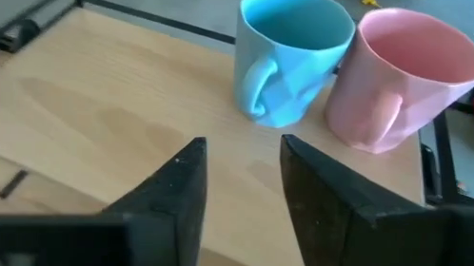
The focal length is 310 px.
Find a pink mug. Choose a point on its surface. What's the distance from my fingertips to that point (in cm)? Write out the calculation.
Where the fingertips would meet: at (242, 152), depth ~ 10.9 cm
Pink mug: at (414, 62), depth ~ 25.7 cm
Forward = object depth - fingertip depth = 25.7 - 10.9 = 14.8 cm
Right of the fingertips ~ 15.9 cm
Down from the fingertips ~ -5.0 cm
Distance = sqrt(forward**2 + right**2 + down**2) = sqrt(14.8**2 + 15.9**2 + (-5.0)**2) = 22.3 cm
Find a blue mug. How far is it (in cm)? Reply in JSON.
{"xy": [295, 25], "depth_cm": 27.8}
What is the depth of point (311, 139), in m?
0.28
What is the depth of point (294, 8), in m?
0.27
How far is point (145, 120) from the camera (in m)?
0.28
